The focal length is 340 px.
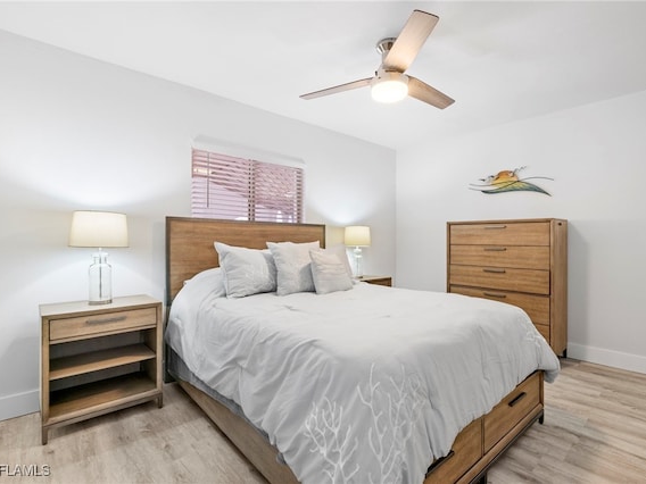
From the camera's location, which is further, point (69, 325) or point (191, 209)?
point (191, 209)

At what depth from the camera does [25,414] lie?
7.54 feet

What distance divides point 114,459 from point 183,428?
373 mm

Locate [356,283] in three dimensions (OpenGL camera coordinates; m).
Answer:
(0.31, -0.38, -3.07)

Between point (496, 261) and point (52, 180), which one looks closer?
point (52, 180)

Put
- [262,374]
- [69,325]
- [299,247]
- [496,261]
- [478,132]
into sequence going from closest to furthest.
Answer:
[262,374]
[69,325]
[299,247]
[496,261]
[478,132]

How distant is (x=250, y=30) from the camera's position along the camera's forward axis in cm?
216

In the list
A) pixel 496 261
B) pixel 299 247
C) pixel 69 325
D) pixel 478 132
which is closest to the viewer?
pixel 69 325

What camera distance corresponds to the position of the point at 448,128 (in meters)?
3.97

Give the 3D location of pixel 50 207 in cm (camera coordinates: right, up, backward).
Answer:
(-186, 24, -239)

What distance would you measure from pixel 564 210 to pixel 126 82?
13.6ft

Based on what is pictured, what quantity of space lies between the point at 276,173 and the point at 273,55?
4.40ft

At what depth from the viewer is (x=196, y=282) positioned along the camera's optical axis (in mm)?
2631

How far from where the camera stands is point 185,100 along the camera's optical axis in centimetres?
296

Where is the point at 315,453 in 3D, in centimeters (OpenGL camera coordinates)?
(-2, -74, -118)

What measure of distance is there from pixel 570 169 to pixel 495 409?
2806 mm

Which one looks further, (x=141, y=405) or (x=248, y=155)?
(x=248, y=155)

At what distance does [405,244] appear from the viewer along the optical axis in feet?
15.6

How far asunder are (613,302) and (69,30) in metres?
4.82

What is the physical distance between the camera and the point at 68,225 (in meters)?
2.46

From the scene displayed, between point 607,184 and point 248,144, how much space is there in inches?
136

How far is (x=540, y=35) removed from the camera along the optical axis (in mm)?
2122

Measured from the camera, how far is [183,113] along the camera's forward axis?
295 cm
